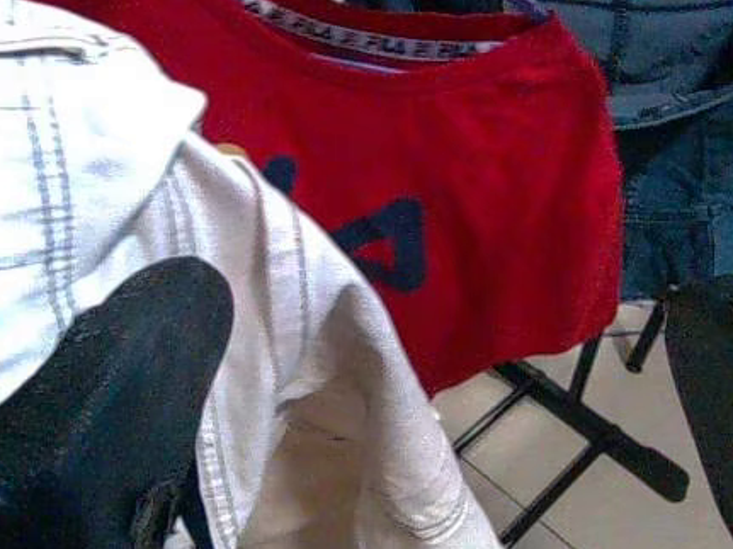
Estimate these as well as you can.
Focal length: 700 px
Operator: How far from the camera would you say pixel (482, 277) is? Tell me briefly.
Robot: Maybe 401 millimeters.
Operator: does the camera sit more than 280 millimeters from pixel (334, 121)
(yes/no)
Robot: Yes
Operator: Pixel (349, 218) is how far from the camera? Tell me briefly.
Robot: 385 millimeters.
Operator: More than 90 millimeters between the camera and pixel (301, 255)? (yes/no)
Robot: Yes
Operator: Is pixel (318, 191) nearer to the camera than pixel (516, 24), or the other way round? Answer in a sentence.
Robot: Pixel (516, 24) is the nearer one.
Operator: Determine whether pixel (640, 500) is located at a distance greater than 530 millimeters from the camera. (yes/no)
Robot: Yes
